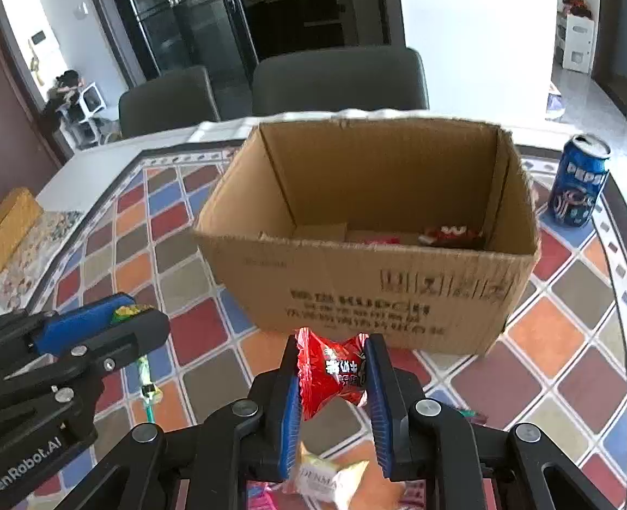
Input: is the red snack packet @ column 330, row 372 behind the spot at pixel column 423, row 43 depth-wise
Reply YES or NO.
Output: NO
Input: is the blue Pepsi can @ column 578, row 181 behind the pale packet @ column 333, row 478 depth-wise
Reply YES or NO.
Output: YES
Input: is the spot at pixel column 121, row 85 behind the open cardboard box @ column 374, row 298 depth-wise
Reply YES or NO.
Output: YES
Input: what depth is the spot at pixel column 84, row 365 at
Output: 88 millimeters
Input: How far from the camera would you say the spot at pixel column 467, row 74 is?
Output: 1084 millimeters
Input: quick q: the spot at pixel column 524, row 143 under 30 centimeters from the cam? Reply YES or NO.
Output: NO
